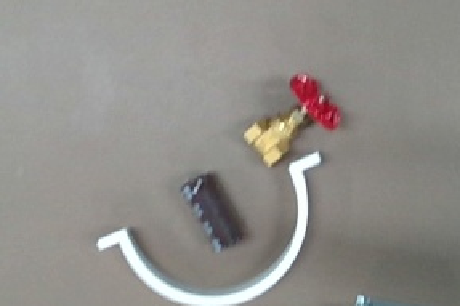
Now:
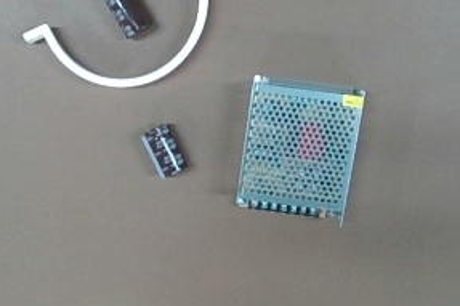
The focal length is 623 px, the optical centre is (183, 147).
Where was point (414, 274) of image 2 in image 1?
out of view
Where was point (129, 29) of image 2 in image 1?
[216, 242]
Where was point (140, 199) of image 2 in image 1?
out of view
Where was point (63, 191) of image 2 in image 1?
out of view
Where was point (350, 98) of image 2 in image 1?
out of view
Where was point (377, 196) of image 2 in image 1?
out of view
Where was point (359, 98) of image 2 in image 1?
out of view
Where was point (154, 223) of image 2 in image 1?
out of view
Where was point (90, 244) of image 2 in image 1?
out of view
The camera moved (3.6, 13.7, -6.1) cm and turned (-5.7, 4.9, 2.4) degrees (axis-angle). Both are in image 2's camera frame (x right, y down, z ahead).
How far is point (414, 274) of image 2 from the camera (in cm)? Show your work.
Match in image 1: out of view, so can't triangulate
Estimated depth ≈ 62.8 cm
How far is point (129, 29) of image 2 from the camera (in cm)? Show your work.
Match in image 1: (216, 242)
Lens distortion: small
With the camera's turn undone = (216, 242) rotated by (5.7, -4.9, -2.4) degrees = (165, 179)
Parallax in y = 179 - 29 = 150 px
Pixels from centre = 179 - 147 = 32 px
Depth = (focal length * move down - pixels from centre * move ahead) / parallax = (623 * 13.7 - 32 * (-6.1)) / 150 = (8535.1 - (-195.2)) / 150 = 8730.3 / 150 = 58.2 cm
